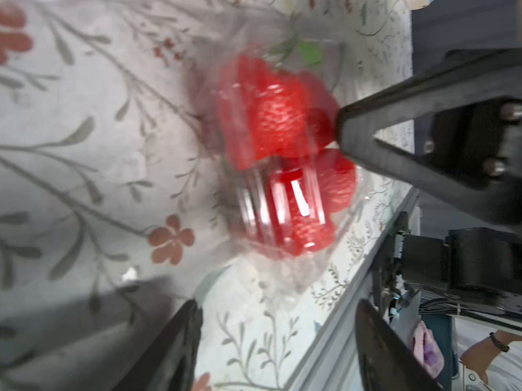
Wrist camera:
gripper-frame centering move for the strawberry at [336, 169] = Right by 0.028 metres, up by 0.031 metres.
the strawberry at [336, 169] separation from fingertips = 0.061 metres.
